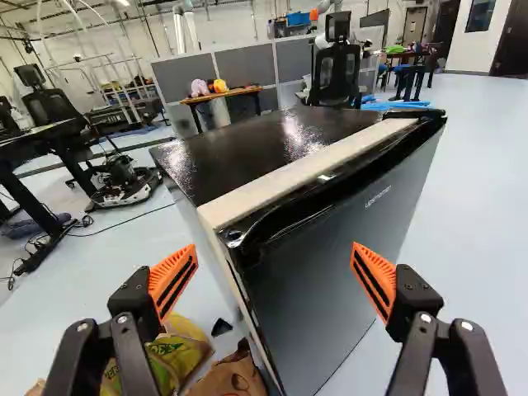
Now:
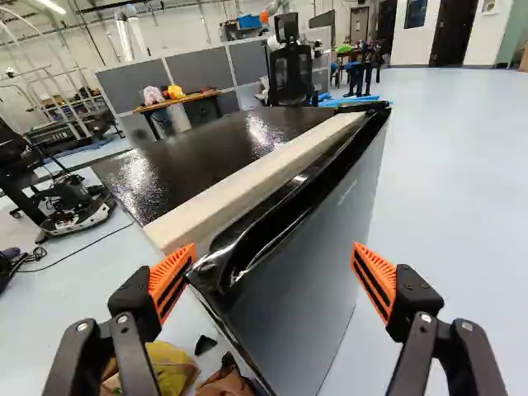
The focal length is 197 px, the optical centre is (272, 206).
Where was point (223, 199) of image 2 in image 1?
[269, 191]
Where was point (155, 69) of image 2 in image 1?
[204, 63]
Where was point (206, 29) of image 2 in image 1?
[255, 25]
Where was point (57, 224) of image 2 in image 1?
[105, 197]
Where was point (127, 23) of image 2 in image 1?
[183, 17]
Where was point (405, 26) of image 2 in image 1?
[466, 30]
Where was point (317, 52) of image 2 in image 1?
[366, 52]
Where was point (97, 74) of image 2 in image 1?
[152, 64]
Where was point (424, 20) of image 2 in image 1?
[489, 24]
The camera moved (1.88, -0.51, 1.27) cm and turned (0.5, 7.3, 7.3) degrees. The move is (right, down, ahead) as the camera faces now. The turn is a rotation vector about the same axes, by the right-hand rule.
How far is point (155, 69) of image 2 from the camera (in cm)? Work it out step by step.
Match in image 1: (204, 63)
Lens distortion: small
With the camera's turn undone = (204, 63) rotated by (-0.5, -7.3, -7.3) degrees = (156, 69)
Disparity in x = 156 - 155 = 1 px, too small to triangulate
Depth by eye ≈ 231.3 cm
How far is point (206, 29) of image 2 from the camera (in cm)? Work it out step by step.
Match in image 1: (255, 25)
Lens distortion: small
With the camera's turn undone = (255, 25) rotated by (-0.5, -7.3, -7.3) degrees = (206, 29)
Disparity in x = 206 - 206 = 0 px, too small to triangulate
Depth by eye ≈ 576.7 cm
